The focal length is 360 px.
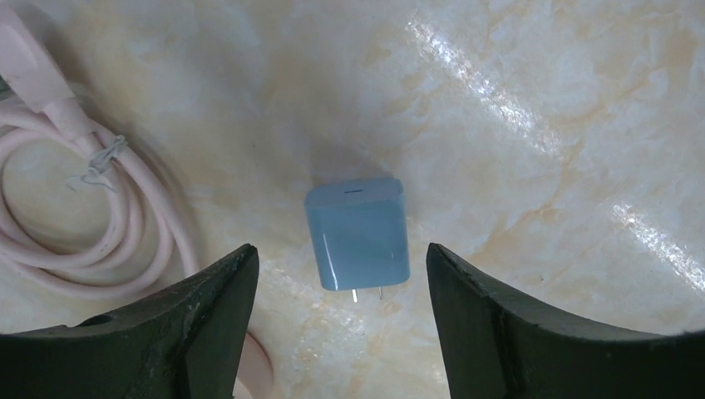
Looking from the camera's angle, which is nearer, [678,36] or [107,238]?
[678,36]

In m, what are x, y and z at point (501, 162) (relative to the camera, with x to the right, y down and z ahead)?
(0.069, -0.018, 0.166)

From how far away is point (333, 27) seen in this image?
0.147m

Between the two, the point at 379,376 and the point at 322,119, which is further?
the point at 379,376

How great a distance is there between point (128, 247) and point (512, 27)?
20.6cm

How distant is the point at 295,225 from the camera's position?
181mm

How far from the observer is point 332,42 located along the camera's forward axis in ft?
0.489

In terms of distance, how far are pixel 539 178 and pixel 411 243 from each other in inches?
2.66

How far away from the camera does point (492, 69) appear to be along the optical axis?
0.495 feet

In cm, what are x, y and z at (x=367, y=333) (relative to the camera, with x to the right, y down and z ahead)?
(0.8, 7.5, 20.5)

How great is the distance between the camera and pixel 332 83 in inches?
6.10

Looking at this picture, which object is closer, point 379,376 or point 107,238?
point 107,238

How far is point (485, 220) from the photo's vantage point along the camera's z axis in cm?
17.7

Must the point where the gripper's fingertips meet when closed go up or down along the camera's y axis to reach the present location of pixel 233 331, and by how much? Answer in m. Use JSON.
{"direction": "down", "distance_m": 0.022}

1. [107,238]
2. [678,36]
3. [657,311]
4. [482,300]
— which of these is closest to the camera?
[482,300]

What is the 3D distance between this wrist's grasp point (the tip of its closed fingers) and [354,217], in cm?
1.5

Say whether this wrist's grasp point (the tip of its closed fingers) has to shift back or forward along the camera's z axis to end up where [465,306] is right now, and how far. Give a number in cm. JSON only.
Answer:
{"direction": "back", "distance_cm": 4.9}

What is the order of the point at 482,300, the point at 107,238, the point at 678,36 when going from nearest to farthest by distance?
1. the point at 482,300
2. the point at 678,36
3. the point at 107,238

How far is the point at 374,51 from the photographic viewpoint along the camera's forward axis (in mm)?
150

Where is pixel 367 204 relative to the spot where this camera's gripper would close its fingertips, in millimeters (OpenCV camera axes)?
(10, -20, -3)

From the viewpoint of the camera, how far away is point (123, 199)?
16.4 centimetres

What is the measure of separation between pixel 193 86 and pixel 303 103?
49 millimetres

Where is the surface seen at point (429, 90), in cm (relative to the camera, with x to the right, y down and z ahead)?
(3.3, -4.8, 15.5)

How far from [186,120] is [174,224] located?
0.160ft

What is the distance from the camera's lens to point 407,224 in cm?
17.9

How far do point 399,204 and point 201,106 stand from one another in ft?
0.321

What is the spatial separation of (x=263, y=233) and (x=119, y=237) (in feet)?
0.230
